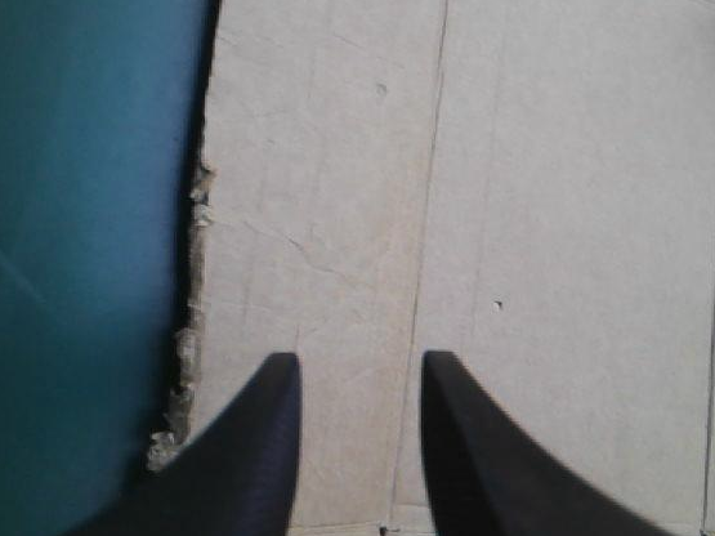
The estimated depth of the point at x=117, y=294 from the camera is 0.216 m.
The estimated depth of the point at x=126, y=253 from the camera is 0.217 m.
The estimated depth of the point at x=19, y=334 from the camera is 0.204 m.
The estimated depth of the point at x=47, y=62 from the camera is 0.207 m.
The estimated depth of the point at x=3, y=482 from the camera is 0.202 m.
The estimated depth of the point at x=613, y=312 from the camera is 0.308 m.
